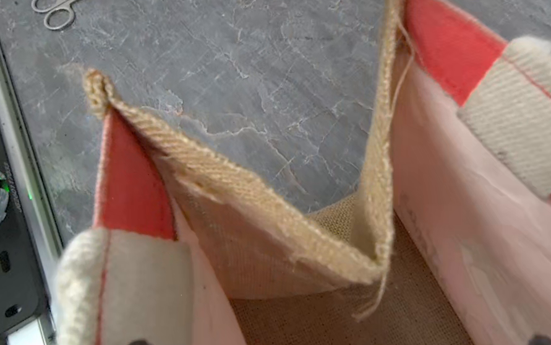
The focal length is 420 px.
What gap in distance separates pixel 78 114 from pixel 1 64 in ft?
0.350

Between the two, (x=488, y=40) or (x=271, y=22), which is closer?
(x=488, y=40)

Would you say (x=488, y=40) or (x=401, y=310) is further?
(x=401, y=310)

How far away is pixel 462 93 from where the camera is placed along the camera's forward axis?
0.481 ft

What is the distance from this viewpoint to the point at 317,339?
312 mm

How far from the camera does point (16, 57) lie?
0.435 m

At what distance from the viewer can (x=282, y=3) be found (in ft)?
1.406

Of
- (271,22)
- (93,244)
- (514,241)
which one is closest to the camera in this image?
(93,244)

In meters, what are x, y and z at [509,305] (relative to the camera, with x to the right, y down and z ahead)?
(0.122, 0.063, 0.206)

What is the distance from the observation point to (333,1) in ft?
1.390

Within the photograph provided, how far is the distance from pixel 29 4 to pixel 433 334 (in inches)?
19.06

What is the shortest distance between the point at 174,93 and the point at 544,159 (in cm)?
33.4

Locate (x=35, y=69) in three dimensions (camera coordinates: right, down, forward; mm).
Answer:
(-224, -95, 428)

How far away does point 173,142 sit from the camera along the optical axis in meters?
0.140

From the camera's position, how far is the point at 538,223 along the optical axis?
148 mm

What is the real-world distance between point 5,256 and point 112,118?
27.8cm

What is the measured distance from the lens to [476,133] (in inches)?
5.85

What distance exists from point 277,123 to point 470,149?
0.233 metres

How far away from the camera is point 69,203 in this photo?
1.229 ft

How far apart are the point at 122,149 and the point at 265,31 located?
0.315 metres

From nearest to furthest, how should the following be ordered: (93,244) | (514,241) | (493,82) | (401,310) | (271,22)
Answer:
(93,244)
(493,82)
(514,241)
(401,310)
(271,22)

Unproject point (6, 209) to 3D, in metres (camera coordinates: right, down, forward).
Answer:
(-0.206, 0.024, 0.365)
